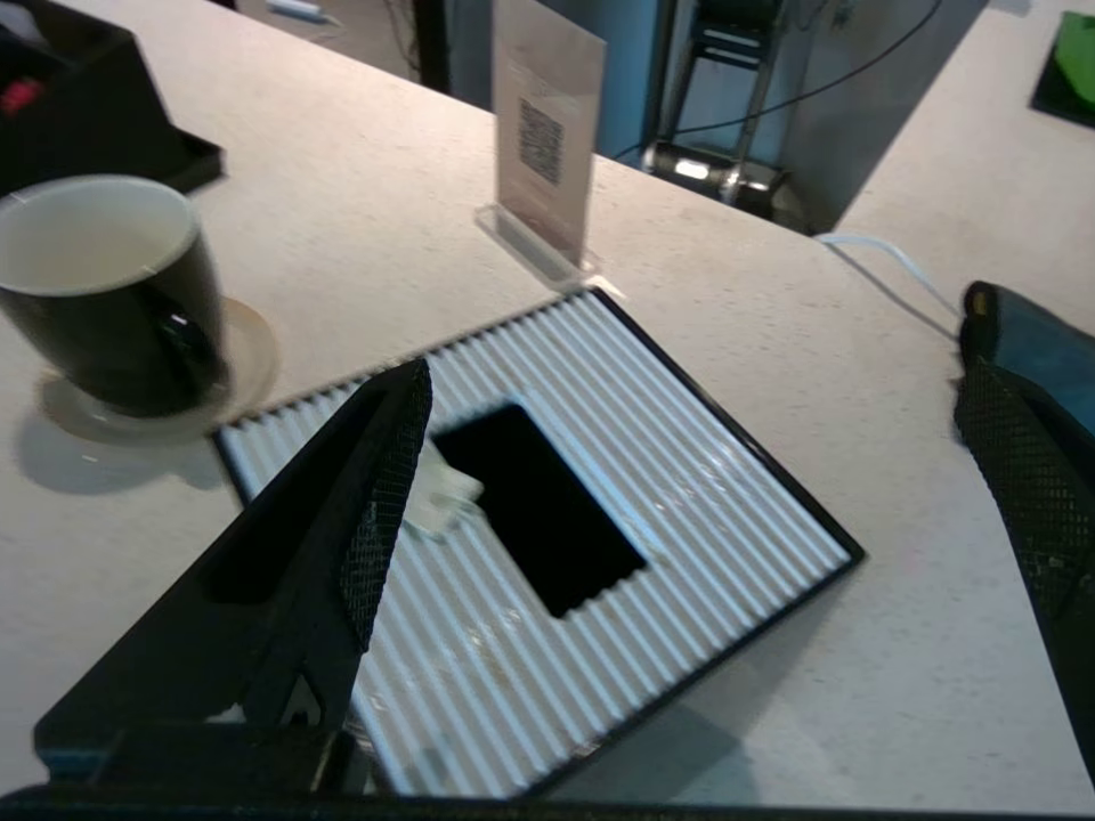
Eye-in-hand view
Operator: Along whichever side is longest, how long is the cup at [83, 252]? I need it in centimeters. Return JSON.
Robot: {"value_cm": 13.2}
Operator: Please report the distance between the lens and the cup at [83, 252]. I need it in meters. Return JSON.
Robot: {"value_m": 0.364}
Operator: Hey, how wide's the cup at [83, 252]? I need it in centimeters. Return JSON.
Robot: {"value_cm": 9.3}
